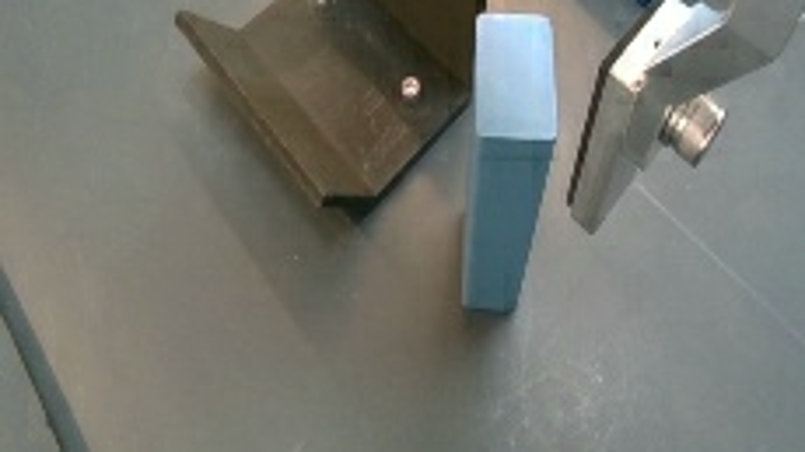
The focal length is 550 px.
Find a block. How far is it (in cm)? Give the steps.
Location: (516, 92)
Edge pixels: (469, 160), (546, 164)
Size in the image = √((546 − 469)² + (164 − 160)²) = 77 px
Physical size ≈ 2.5 cm
Depth = focal length × physical size ÷ size in the image = 550 × 2.5 ÷ 77 = 17.9 cm
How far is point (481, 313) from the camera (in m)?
0.250
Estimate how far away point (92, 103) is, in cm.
30.1
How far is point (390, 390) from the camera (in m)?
0.235
